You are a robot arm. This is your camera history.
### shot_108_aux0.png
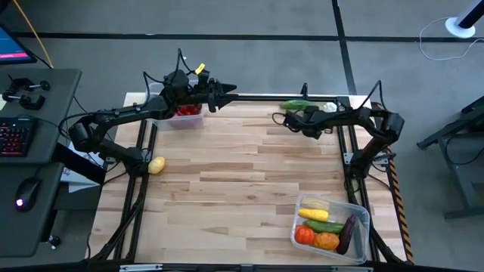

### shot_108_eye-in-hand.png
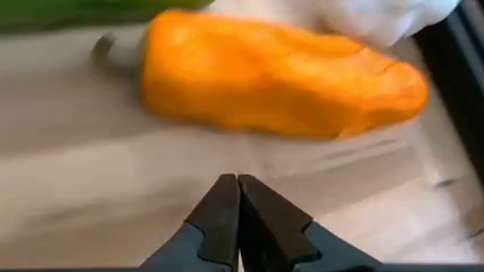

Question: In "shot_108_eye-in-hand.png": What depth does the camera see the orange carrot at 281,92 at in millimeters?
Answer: Its depth is about 128 mm.

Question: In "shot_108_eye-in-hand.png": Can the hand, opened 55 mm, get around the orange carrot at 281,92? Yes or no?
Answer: Yes.

